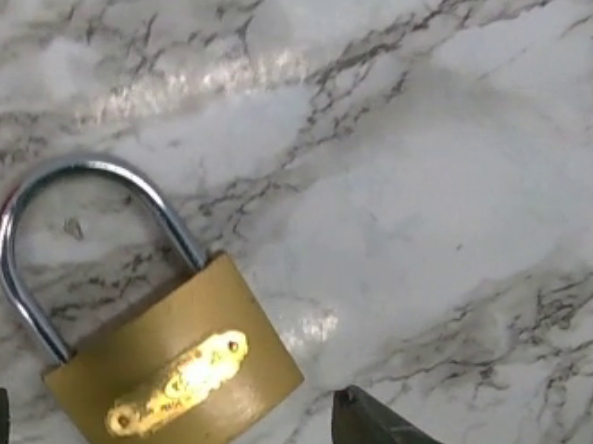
Dragging the brass padlock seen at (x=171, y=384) to the right in the image: toward the centre or away from the centre?
Toward the centre.

If the brass padlock were pushed a little toward the left edge of the frame, would it get farther from the centre?
Yes.

